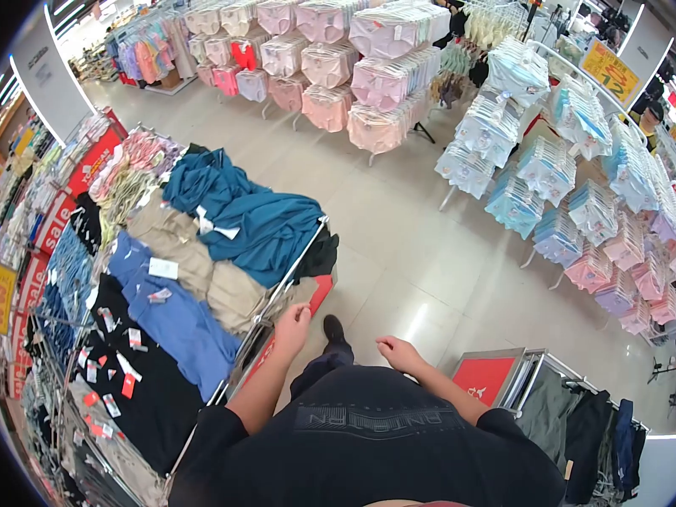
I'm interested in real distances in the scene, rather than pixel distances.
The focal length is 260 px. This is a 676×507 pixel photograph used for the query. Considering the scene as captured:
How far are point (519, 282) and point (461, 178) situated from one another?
0.948 m

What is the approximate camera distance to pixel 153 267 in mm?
733

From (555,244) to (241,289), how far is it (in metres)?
1.686

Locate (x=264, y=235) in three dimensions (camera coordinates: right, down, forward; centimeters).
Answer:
(-23.3, -5.6, 80.0)

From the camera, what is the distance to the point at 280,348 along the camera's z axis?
511 millimetres

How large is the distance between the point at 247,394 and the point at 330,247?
555 mm

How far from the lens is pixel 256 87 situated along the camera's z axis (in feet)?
6.074

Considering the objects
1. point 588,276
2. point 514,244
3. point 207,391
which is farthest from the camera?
point 514,244

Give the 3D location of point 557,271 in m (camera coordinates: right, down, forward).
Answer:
(1.812, 0.146, 1.583)

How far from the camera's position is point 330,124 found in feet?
5.714

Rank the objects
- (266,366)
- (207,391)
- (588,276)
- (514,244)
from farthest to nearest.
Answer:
(514,244)
(588,276)
(207,391)
(266,366)

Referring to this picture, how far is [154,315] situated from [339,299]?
1.162m

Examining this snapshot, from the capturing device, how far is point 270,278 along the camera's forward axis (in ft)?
2.688

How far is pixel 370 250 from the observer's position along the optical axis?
70.62 inches

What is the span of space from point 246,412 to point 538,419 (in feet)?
3.128

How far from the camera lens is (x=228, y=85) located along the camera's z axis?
1.948 metres

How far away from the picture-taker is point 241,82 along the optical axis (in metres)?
1.805

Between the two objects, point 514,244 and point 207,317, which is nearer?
point 207,317

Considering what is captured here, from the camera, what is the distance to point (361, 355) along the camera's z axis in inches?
57.28

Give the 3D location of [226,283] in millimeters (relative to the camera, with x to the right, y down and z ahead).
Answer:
(-367, 96, 791)

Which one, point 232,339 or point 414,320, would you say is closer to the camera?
point 232,339

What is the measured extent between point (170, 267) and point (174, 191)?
281 millimetres
